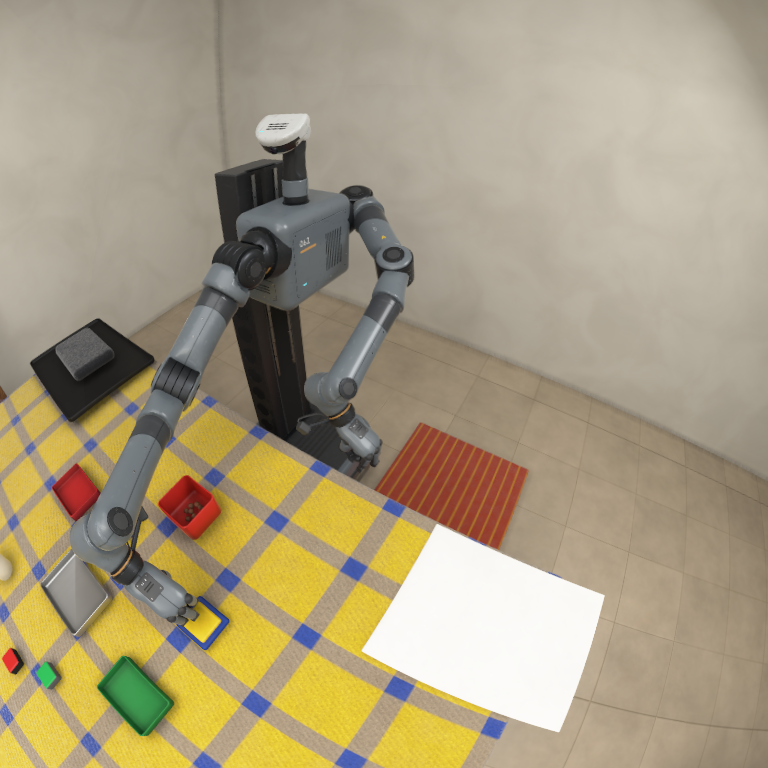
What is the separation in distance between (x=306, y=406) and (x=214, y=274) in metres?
0.91

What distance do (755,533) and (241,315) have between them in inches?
113.32

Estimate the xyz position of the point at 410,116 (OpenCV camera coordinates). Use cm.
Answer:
(13.9, -140.5, 166.0)

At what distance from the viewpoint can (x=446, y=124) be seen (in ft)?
5.27

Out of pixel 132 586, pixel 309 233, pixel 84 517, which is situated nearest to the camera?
pixel 84 517

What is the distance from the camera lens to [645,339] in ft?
5.69

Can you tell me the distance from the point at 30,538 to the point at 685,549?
8.358 ft

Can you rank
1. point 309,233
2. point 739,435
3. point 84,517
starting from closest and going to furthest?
point 84,517
point 309,233
point 739,435

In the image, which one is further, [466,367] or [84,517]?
[466,367]

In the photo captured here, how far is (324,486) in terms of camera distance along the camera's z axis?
793 millimetres

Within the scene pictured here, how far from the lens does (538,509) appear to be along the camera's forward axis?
1584 mm

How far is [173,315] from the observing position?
2.53 metres

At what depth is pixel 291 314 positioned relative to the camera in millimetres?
1224

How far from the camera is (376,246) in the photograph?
89.5 cm

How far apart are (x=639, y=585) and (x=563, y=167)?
196.1cm

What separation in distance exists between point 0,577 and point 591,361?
2659mm

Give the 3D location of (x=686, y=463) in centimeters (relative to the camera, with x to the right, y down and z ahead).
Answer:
(182.9, 48.1, 176.4)

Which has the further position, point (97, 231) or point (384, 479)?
point (97, 231)

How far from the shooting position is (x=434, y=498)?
159.9 centimetres

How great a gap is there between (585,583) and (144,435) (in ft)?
5.44

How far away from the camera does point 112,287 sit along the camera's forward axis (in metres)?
2.05

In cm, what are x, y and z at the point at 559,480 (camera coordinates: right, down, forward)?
(86.2, 47.4, 169.8)

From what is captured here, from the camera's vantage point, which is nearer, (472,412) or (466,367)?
(472,412)
